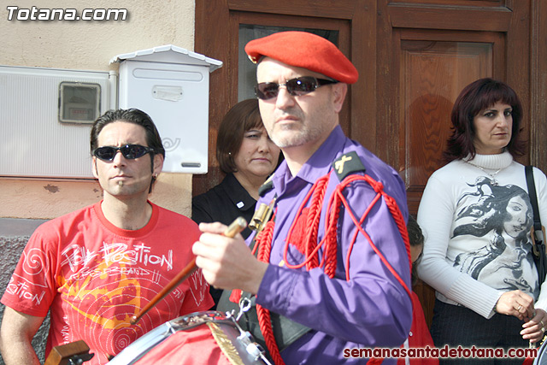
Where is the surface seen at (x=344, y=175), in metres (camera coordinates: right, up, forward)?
(0.19, 0.02, 1.54)

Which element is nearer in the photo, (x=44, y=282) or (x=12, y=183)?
(x=44, y=282)

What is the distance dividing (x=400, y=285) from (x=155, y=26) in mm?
2508

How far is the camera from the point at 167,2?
3.43 m

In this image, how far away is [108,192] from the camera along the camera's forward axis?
8.22 ft

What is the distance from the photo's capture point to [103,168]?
8.18 feet

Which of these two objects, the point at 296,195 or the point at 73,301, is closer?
the point at 296,195

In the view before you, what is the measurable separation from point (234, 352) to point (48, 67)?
223cm

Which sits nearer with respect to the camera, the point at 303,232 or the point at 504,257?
the point at 303,232

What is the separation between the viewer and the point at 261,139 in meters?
3.27

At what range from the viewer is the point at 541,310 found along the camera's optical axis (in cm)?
287

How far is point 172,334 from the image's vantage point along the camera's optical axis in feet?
5.24

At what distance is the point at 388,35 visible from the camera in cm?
383

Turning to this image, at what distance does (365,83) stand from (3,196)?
223 cm

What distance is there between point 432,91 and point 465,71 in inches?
11.0

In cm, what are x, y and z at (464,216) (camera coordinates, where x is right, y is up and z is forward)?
(99, -18, 308)

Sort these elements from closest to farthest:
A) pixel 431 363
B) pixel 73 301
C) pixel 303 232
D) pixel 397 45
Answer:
pixel 303 232 → pixel 73 301 → pixel 431 363 → pixel 397 45

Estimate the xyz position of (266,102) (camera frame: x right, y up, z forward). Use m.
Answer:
(-0.02, 0.24, 1.80)

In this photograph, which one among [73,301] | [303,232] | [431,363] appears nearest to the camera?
[303,232]

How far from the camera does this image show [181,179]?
3393 millimetres

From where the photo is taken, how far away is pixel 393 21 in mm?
3834

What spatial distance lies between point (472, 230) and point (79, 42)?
2.34 meters

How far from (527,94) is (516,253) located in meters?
1.40
